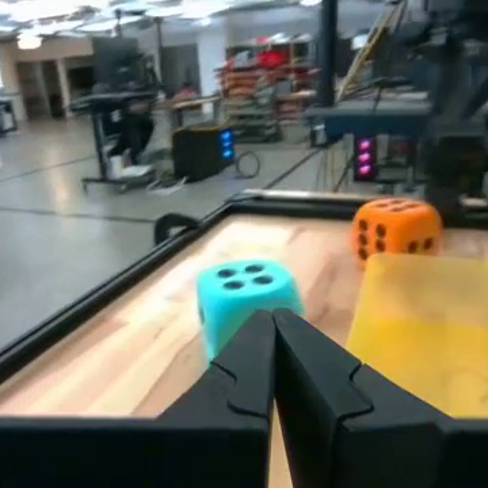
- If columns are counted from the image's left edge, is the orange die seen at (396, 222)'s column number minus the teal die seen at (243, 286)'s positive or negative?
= positive
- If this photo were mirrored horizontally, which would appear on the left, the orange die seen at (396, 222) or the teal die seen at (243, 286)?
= the orange die
